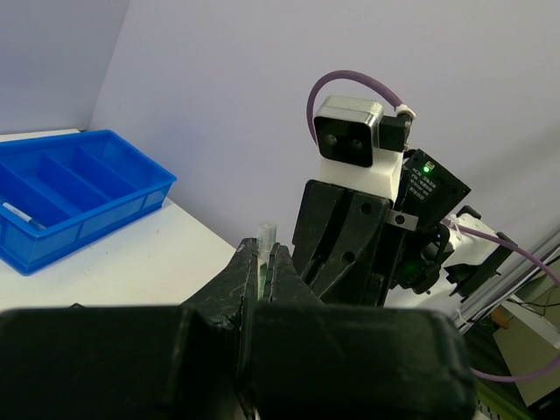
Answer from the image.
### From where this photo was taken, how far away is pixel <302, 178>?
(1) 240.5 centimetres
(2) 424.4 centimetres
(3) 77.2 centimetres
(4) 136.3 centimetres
(3) 77.2 centimetres

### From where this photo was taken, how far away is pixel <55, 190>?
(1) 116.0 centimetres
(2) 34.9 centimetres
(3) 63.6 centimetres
(3) 63.6 centimetres

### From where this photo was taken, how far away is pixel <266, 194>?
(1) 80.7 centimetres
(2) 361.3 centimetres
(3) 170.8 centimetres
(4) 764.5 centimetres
(1) 80.7 centimetres

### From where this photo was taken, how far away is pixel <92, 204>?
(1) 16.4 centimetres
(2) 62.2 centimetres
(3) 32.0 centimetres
(2) 62.2 centimetres

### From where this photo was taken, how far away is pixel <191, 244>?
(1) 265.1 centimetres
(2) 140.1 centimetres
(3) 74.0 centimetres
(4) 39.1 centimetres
(3) 74.0 centimetres

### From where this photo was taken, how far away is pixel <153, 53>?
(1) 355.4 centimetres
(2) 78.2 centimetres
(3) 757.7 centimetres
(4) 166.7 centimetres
(2) 78.2 centimetres

